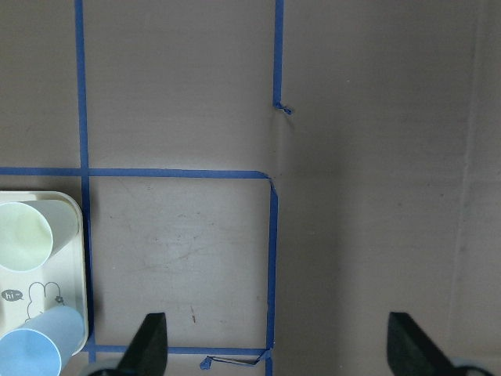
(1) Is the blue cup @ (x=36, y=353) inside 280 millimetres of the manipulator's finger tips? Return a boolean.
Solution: false
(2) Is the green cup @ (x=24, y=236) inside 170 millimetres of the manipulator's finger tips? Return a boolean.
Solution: false
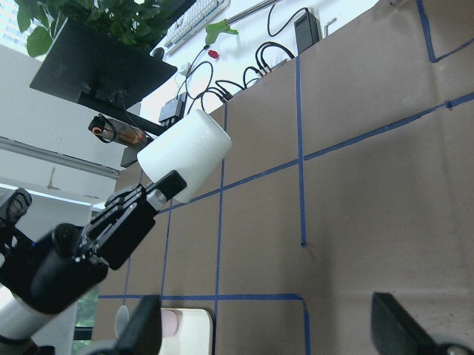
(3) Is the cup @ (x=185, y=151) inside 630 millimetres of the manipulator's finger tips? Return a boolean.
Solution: true
